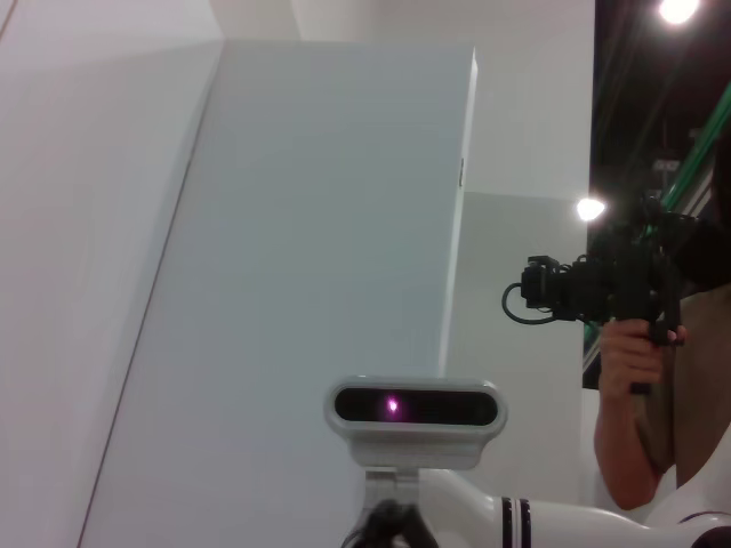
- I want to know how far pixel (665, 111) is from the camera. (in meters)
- roughly 3.757 meters
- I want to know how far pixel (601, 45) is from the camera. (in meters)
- roughly 3.667 meters
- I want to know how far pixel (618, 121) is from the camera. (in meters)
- roughly 3.957 meters
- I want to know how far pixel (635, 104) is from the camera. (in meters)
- roughly 3.822 meters
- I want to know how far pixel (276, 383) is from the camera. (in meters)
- roughly 0.818 meters
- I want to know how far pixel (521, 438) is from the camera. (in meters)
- roughly 1.692 meters
